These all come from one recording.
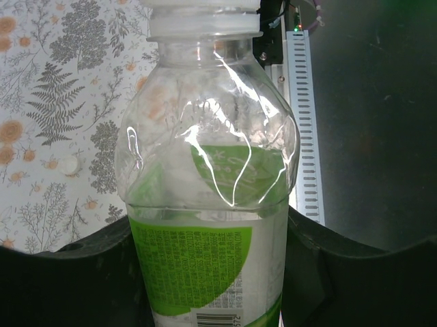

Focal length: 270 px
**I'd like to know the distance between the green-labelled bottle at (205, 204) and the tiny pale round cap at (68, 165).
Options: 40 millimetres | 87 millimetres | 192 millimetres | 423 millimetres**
423 millimetres

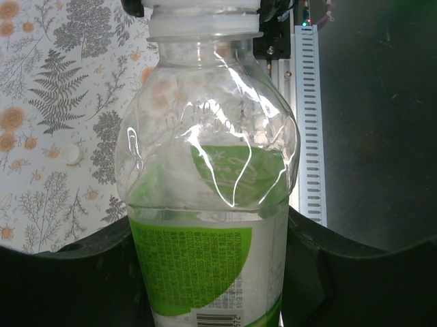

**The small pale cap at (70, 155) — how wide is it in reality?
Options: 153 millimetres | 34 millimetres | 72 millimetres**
34 millimetres

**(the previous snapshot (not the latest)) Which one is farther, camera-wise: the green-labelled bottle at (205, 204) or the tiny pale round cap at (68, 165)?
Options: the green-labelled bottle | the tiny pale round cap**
the tiny pale round cap

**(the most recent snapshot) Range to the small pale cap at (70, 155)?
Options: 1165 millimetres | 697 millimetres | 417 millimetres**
417 millimetres

